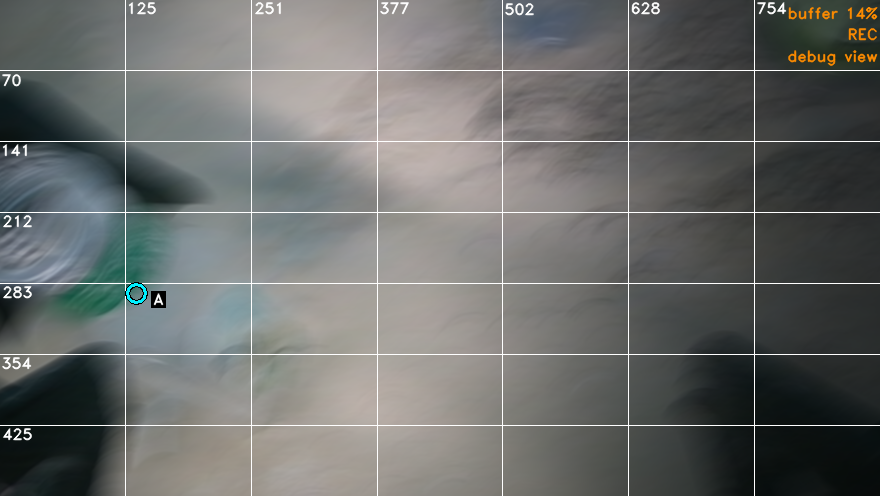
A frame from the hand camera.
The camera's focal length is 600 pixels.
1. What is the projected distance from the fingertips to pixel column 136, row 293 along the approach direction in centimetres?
That'd be 8.2 cm.
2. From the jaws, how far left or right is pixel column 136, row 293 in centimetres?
Best guess: 8.7 cm left.
